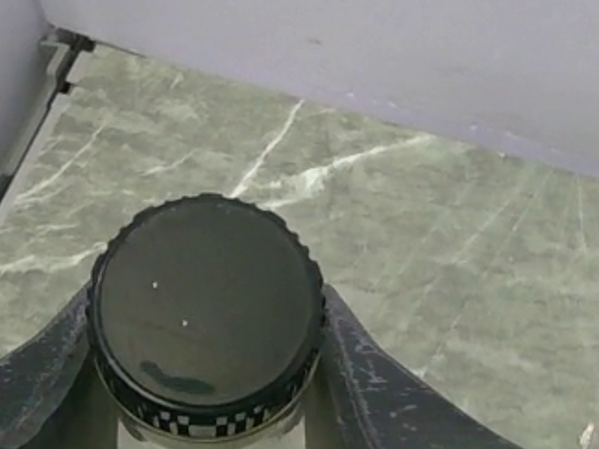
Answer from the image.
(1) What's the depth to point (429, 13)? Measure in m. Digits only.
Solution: 0.345
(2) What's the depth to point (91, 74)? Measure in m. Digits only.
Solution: 0.418
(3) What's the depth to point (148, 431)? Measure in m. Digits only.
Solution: 0.111
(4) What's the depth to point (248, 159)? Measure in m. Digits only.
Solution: 0.396
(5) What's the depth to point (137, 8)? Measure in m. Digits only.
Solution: 0.405
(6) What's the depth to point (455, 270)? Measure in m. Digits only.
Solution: 0.372
